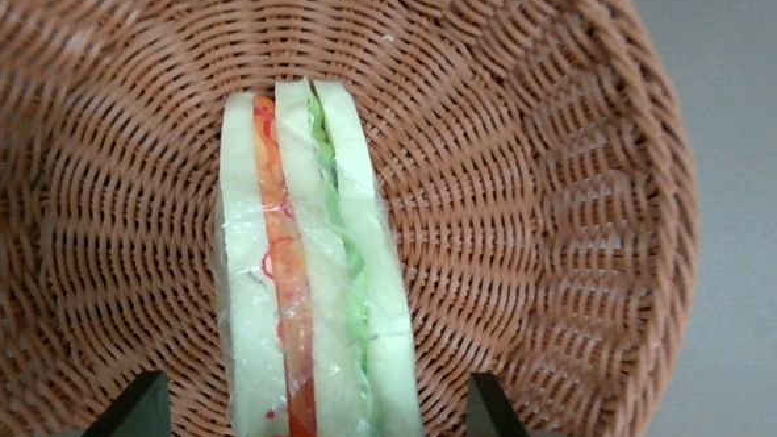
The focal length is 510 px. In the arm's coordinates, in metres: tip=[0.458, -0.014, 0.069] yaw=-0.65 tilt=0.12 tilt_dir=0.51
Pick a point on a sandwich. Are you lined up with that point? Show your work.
Sandwich: at (312, 344)
Where the gripper would land: (322, 382)
Offset right in the picture ≈ -0.002 m
Offset up in the picture ≈ 0.022 m
Picture right, in the arm's axes = (cos(yaw), sin(yaw)) = (cos(-0.65), sin(-0.65)) = (0.796, -0.605)
Picture up, in the arm's axes = (-sin(yaw), cos(yaw)) = (0.605, 0.796)
Move = offset right · picture right + offset up · picture up = -0.002 · (0.796, -0.605) + 0.022 · (0.605, 0.796) = (0.012, 0.019) m
New position = tip + move = (0.458, -0.014) + (0.012, 0.019) = (0.470, 0.005) m
Distance to move = √(0.012² + 0.019²) = 0.022 m
Lined up (within 0.02 m)? 0.022 ≥ 0.02, so no
